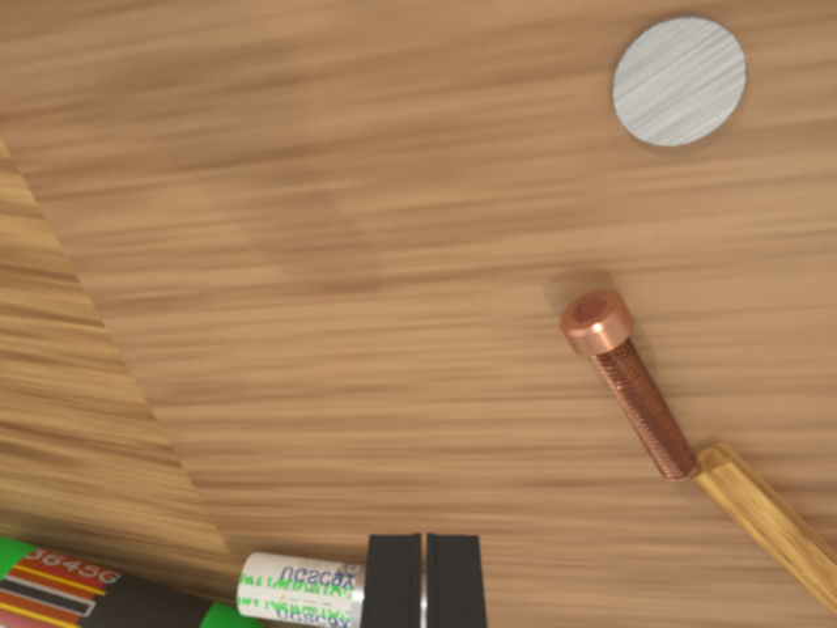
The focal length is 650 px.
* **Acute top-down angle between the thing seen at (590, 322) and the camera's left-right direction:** 57 deg
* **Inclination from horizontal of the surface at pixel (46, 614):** 81 deg
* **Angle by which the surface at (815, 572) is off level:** 0 deg
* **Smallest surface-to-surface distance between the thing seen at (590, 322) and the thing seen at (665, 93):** 3 cm
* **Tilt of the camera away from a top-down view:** 37 deg
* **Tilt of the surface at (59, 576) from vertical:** 22 deg
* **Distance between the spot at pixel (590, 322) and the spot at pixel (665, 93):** 5 cm
